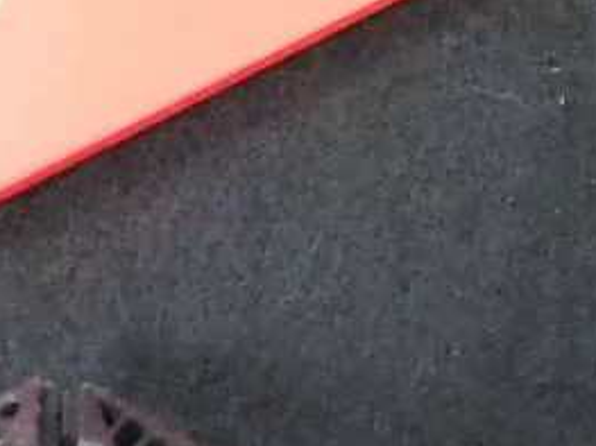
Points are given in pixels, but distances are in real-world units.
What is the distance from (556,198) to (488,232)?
0.011 meters

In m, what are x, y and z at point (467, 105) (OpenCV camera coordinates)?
(0.023, -0.016, 0.150)

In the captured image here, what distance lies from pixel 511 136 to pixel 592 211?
0.050ft

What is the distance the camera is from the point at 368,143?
0.147 metres

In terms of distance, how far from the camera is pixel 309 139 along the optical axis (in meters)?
0.145

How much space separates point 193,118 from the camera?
14.2cm

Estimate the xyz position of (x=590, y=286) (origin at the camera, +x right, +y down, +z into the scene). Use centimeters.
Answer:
(4.0, 0.9, 15.1)

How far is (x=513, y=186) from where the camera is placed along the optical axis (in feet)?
0.494

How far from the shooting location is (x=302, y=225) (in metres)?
0.144

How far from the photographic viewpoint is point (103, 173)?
0.139 meters

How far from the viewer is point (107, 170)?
0.139m

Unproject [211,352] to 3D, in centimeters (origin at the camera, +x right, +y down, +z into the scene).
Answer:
(-1.2, 1.8, 14.0)

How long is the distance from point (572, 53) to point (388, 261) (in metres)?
0.039

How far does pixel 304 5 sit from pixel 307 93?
0.040 ft

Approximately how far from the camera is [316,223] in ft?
0.474

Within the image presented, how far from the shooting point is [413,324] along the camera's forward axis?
0.146 m

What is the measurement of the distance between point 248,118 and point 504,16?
1.53 inches
